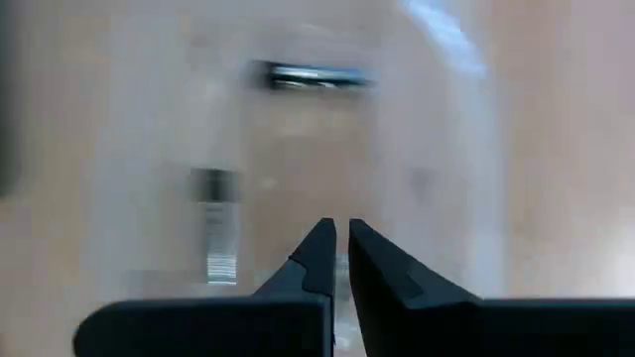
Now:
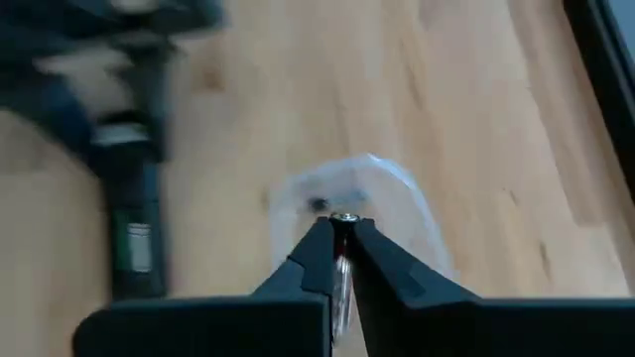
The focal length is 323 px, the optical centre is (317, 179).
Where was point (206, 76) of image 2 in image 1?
out of view
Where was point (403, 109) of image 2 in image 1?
out of view
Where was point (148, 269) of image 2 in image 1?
out of view
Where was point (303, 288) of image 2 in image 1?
on the gripper
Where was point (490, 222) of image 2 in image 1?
[579, 158]
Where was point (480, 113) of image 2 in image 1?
out of view
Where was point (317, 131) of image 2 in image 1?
out of view
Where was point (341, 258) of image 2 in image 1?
on the gripper
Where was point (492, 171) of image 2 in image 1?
[614, 64]
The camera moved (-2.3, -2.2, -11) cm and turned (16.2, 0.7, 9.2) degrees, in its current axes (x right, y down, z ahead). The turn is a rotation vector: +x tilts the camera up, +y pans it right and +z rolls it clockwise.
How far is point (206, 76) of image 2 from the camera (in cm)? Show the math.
In image 1: out of view, so can't triangulate
Estimated depth ≈ 25.9 cm
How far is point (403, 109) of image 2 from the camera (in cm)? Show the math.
In image 1: out of view, so can't triangulate
Estimated depth ≈ 26.5 cm
